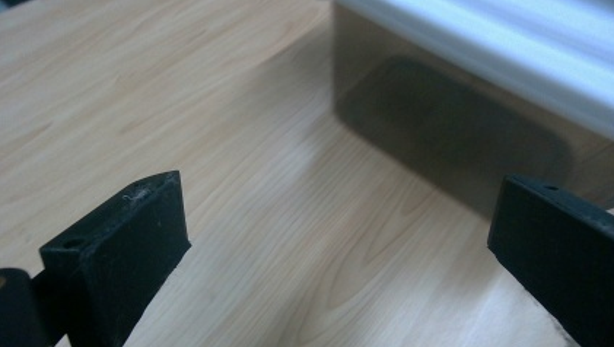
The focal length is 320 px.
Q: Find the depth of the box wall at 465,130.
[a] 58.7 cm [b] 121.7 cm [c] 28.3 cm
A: c
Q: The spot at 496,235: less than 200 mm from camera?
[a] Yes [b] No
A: a
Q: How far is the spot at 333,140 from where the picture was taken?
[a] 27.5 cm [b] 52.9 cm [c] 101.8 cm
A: a
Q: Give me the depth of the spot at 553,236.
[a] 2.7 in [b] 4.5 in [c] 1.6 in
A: a
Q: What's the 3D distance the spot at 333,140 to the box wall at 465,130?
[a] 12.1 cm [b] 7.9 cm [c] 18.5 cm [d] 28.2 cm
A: a
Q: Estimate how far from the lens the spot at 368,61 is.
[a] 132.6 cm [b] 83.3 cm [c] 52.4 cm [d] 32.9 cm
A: d
